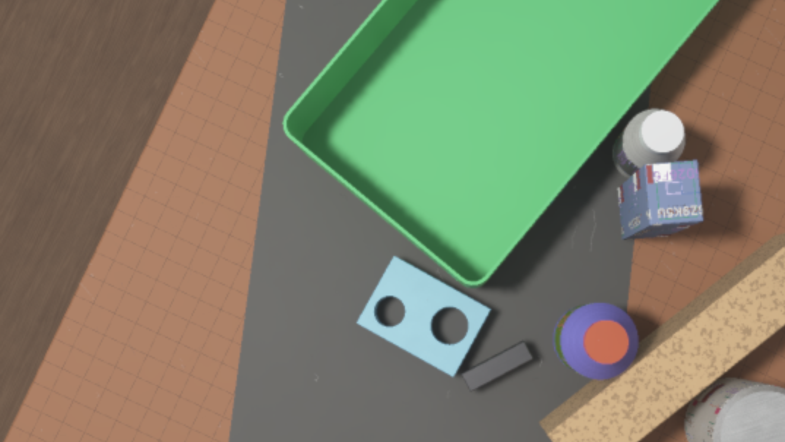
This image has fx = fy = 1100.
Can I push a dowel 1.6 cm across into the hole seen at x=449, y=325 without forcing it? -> Yes
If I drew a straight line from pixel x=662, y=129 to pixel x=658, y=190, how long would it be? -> Around 5.9 cm
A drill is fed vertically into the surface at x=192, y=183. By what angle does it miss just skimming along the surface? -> Around 90°
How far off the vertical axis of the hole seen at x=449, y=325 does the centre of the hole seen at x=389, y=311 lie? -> Around 4.8 cm
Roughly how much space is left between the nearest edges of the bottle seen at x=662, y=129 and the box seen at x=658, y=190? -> Around 0.4 cm
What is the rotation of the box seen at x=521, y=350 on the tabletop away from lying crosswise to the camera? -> Around 27°
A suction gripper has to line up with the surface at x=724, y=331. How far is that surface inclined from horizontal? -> Around 0°
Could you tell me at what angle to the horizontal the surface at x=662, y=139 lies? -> Around 0°
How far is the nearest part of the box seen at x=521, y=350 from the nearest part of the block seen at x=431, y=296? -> Around 0.4 cm
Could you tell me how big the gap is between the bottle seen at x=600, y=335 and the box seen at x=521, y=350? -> Around 1.9 cm
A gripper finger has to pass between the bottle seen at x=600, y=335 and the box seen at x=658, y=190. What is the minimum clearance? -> Around 5.7 cm
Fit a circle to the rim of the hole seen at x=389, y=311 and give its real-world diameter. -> Around 2.5 cm
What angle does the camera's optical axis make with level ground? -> Around 83°
